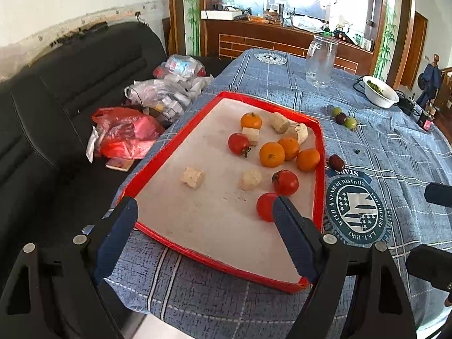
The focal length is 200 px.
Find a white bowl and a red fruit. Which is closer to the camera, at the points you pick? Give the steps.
White bowl: at (372, 94), depth ≈ 44.4 cm
Red fruit: at (239, 142), depth ≈ 27.2 cm
Compare the depths: 27.2 < 44.4
Answer: red fruit
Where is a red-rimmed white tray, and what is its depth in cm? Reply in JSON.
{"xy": [213, 224], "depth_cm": 20.0}
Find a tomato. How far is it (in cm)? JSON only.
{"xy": [285, 182], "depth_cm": 22.0}
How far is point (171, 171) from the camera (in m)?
0.250
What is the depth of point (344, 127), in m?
0.360
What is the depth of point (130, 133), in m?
0.686
